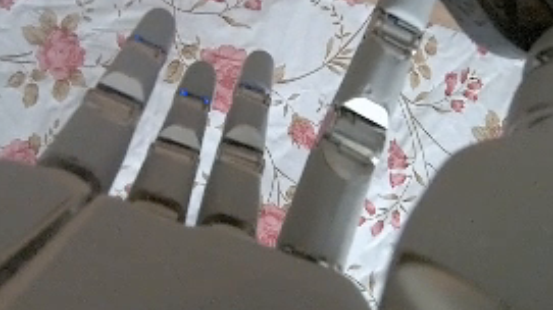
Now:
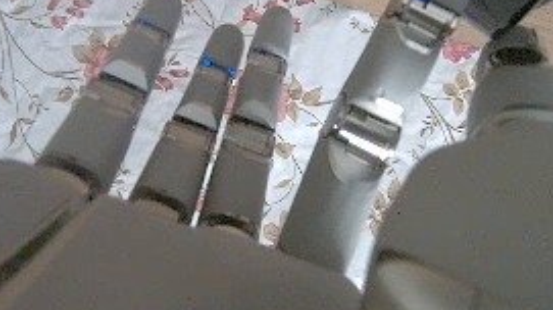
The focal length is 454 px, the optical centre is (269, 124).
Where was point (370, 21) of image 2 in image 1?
[333, 3]
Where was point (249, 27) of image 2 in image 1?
[211, 5]
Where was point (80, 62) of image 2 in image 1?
[31, 44]
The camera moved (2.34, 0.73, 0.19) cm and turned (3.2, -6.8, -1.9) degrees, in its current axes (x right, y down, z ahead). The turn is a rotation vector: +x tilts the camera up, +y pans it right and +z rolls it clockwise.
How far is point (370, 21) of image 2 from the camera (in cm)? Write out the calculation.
Same point in image 1: (333, 3)
Lens distortion: small, but non-square pixels can throw off triangulation
Depth: about 58.4 cm
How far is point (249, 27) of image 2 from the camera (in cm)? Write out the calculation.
Same point in image 1: (211, 5)
Lens distortion: small, but non-square pixels can throw off triangulation
Depth: about 58.0 cm
